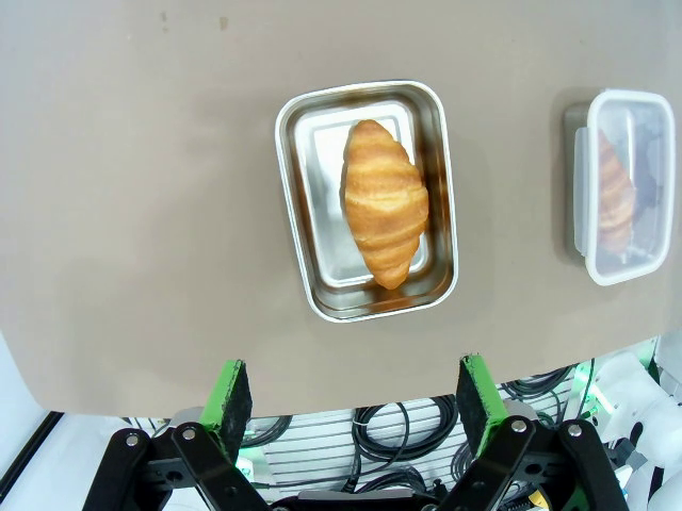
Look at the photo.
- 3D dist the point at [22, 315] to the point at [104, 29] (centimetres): 34.1
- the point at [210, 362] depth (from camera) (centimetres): 38.7
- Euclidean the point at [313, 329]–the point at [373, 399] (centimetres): 11.5
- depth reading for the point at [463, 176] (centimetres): 34.0
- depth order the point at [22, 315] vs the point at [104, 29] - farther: point at [22, 315]
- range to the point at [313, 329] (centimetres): 38.2
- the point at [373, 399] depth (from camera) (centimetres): 41.8
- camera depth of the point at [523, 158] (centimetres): 33.8
